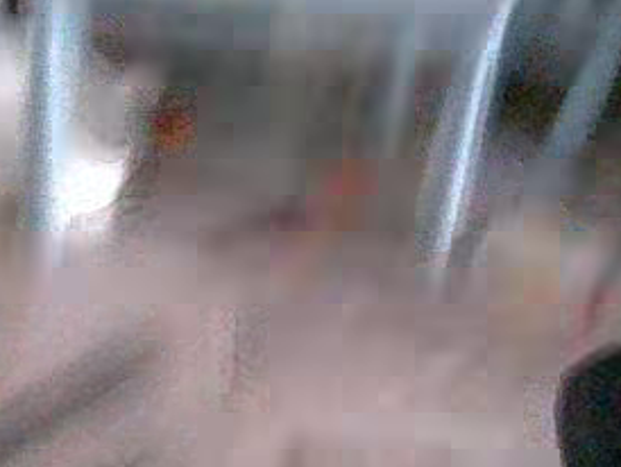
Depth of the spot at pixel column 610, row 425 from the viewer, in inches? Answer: 3.8 in
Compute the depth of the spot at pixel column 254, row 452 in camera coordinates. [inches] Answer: 43.3 in
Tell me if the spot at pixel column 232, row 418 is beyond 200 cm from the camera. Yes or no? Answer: No
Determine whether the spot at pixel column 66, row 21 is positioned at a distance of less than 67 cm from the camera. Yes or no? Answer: No
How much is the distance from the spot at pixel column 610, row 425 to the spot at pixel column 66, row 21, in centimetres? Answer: 129.2 cm
